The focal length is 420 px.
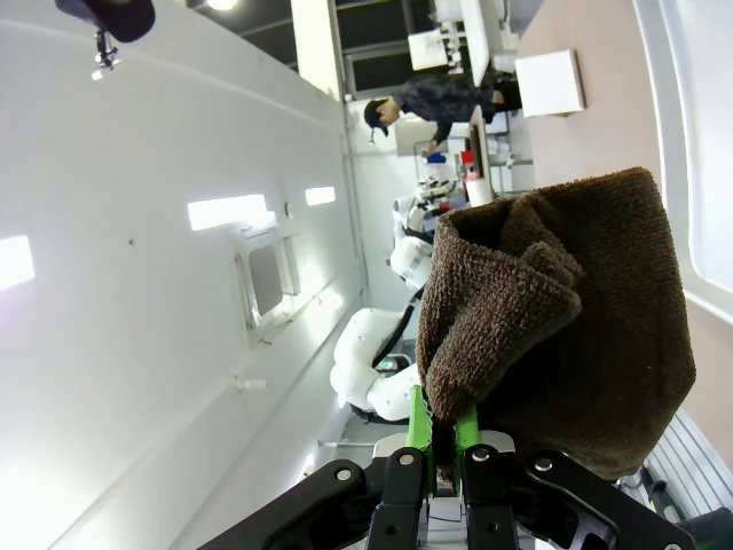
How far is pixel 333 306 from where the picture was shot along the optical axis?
5090 mm

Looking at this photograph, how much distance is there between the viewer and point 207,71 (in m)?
2.80

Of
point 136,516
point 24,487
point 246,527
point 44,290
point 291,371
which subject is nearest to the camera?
point 246,527

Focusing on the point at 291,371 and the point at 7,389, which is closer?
the point at 7,389

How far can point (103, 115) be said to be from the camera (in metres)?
1.79

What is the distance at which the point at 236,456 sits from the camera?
2666 mm

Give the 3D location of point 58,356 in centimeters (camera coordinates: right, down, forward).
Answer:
(-129.9, 29.8, 146.1)

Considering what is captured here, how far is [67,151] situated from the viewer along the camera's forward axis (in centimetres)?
156.6

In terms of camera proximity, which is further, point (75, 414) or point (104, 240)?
point (104, 240)

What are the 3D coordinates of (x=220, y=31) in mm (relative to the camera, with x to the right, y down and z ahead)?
(-1202, -2206, 2995)

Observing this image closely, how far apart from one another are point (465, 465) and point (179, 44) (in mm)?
3235

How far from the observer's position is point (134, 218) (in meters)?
2.04

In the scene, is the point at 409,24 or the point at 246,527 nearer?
the point at 246,527

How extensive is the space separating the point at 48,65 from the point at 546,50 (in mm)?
2083

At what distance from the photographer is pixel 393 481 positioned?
0.306 ft

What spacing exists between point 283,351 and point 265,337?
1.169 ft

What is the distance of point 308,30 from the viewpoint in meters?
5.42

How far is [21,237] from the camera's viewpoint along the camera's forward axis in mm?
1315

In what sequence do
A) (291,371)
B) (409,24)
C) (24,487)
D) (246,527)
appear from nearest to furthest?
(246,527) < (24,487) < (291,371) < (409,24)

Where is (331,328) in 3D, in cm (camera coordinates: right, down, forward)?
(-33.5, 47.5, 487.8)

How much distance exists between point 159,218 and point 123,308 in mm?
621

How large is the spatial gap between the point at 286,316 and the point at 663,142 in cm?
362.9

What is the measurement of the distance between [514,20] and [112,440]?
5215mm
